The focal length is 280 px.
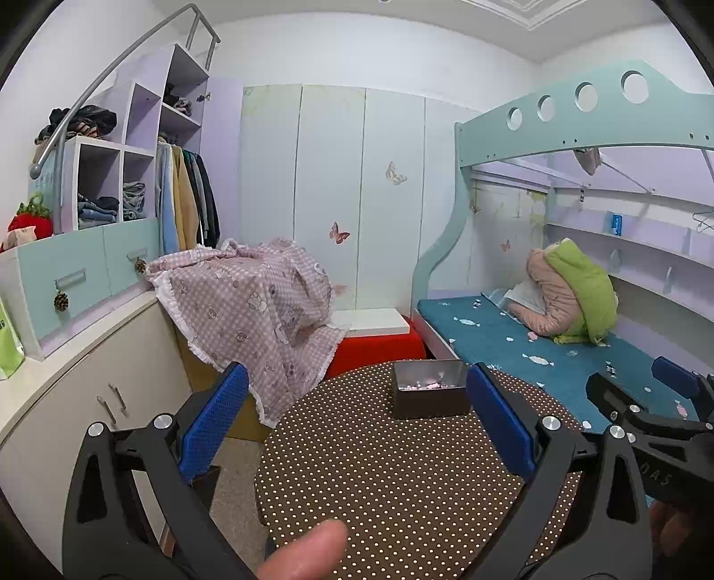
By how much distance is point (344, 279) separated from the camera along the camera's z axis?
173.3cm

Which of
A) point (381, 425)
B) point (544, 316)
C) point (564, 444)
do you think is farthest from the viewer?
point (544, 316)

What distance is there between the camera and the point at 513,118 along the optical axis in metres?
1.02

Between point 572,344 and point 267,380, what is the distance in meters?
1.55

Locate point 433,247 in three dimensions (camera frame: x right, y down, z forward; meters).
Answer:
(0.496, -0.261, 1.731)

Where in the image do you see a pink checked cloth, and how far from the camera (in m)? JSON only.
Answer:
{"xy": [250, 308], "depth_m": 0.911}

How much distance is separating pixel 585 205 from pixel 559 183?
0.33 meters

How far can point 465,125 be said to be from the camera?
140.2 centimetres

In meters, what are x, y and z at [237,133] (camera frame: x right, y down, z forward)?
(-0.704, -0.907, 1.315)

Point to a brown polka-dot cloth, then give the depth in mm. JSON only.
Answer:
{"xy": [393, 473], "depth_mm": 322}

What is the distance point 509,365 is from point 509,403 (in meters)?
1.19

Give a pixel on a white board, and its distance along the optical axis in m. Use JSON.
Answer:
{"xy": [370, 323], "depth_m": 1.596}

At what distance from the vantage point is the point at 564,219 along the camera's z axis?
1.61m

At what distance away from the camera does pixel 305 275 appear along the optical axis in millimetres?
1341

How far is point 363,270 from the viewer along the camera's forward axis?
5.685 feet

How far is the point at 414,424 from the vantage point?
422 millimetres

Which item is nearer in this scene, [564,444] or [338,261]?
[564,444]

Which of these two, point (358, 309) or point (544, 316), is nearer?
point (544, 316)

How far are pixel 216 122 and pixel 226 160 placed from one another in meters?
0.27

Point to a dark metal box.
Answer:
[431,388]

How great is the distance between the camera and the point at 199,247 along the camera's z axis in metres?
1.07
